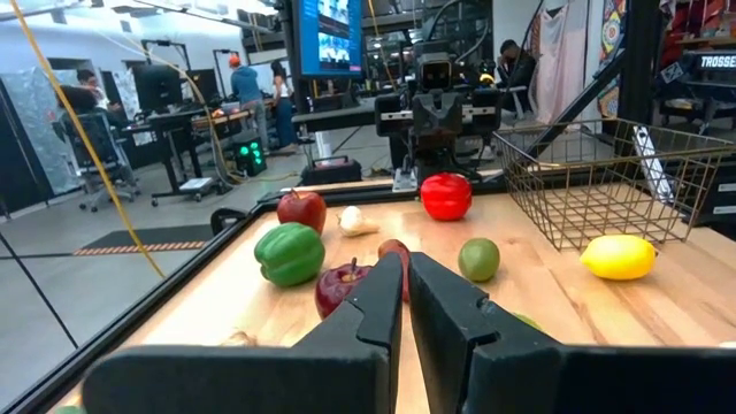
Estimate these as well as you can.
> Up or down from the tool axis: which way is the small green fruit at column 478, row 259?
down
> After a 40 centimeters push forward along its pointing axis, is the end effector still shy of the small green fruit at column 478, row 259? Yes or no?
no
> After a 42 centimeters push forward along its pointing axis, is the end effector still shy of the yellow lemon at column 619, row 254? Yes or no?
no
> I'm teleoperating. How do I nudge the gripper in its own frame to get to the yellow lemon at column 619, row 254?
right 25.9 centimeters; down 12.6 centimeters; forward 26.5 centimeters
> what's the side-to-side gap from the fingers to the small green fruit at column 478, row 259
right 11.6 centimeters
